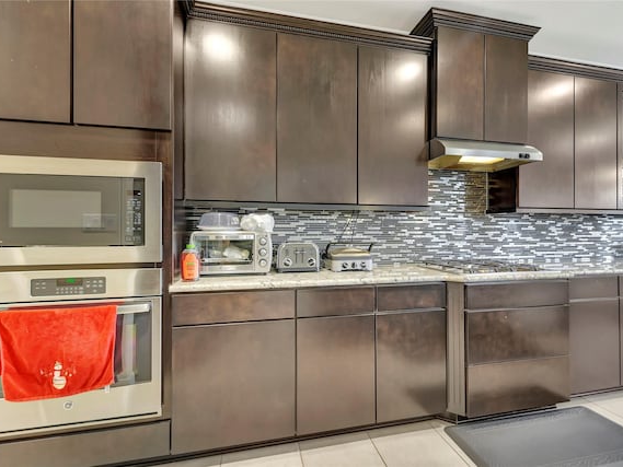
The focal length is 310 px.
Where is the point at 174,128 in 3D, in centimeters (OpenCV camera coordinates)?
(-71, -55, 165)

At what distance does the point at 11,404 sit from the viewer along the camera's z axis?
1.42 m

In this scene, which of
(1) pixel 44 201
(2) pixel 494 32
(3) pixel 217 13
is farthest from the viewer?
(2) pixel 494 32

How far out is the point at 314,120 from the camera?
200cm

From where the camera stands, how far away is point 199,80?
6.09 feet

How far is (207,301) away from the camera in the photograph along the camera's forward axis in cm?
160

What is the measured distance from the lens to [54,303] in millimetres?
1434

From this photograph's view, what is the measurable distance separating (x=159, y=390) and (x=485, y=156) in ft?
7.74

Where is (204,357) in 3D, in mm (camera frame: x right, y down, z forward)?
(-539, 624, 1596)

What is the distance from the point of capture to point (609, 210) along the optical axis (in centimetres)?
254

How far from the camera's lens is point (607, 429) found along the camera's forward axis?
1.84 meters

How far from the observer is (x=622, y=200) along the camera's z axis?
256 centimetres

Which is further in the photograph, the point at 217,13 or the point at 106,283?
the point at 217,13

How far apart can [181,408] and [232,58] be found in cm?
195

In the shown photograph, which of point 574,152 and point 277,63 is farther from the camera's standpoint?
point 574,152

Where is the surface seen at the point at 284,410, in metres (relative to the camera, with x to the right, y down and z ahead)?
(-0.14, 0.94, 1.68)

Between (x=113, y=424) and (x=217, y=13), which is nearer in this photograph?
(x=113, y=424)

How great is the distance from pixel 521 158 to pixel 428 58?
36.8 inches

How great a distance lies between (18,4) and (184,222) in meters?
1.21

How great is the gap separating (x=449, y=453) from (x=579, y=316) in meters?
1.35

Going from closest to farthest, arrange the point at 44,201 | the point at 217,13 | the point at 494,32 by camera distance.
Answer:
the point at 44,201 → the point at 217,13 → the point at 494,32

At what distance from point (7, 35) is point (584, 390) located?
3.85 meters

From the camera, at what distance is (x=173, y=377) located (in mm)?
1573
